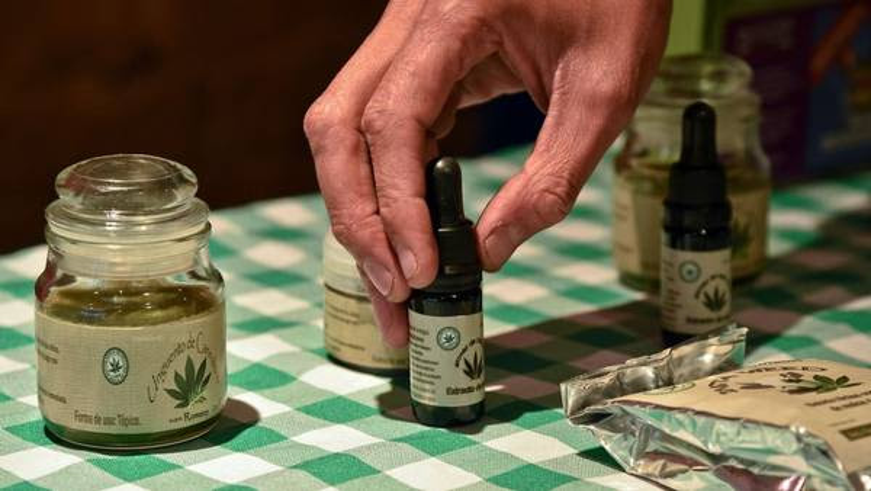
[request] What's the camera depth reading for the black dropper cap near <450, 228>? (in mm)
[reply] 752 millimeters
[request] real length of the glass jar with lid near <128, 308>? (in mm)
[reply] 92 millimeters
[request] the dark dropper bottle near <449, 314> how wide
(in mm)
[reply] 23 millimeters
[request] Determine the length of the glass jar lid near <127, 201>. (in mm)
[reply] 50 millimeters
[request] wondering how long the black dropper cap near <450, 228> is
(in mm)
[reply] 43 millimeters
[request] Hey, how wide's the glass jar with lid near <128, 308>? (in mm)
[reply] 58 millimeters
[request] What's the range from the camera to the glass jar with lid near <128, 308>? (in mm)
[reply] 732 millimeters
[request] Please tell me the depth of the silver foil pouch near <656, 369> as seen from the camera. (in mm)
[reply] 769 millimeters
